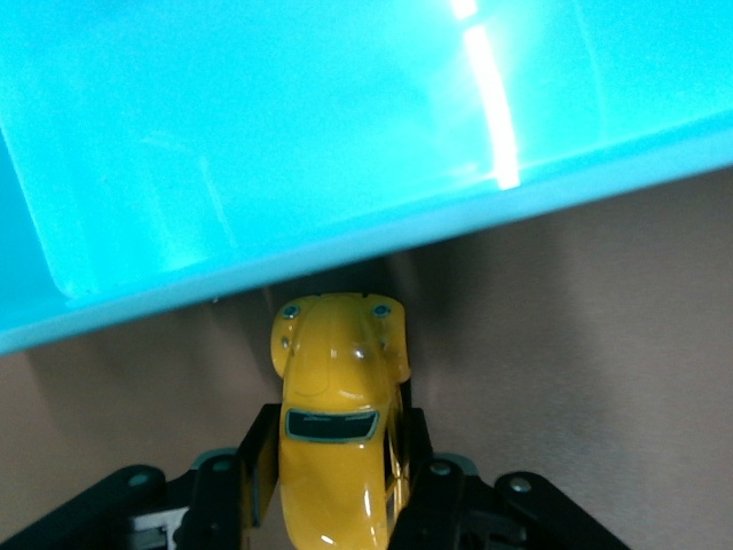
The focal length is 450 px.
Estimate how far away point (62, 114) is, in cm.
18.6
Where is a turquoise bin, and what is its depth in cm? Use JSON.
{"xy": [204, 149], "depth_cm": 17.6}
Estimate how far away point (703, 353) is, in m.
0.15
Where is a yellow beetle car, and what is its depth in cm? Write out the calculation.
Location: (337, 344)
Opposite edges: (279, 426), (400, 418)
Size in the image = √((400 - 279)² + (426 - 418)²) = 121 px
Real size ≈ 4.0 cm
Depth = focal length · real size / size in the image = 450 · 4.0 / 121 = 14.9 cm
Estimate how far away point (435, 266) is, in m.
0.17
